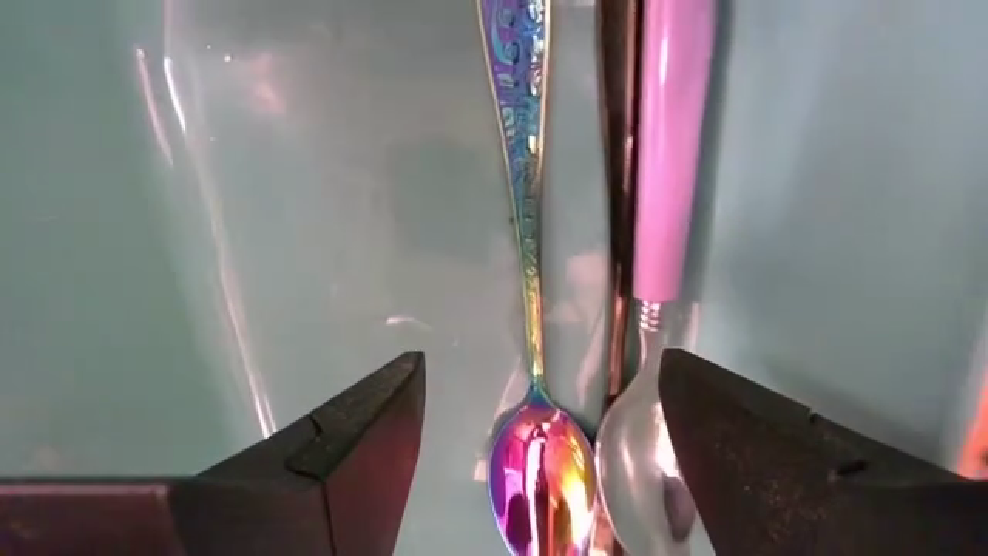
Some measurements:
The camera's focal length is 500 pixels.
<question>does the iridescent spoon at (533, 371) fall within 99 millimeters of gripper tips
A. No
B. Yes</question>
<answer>B</answer>
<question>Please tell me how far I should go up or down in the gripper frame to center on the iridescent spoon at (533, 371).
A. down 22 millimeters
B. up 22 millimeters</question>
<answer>A</answer>
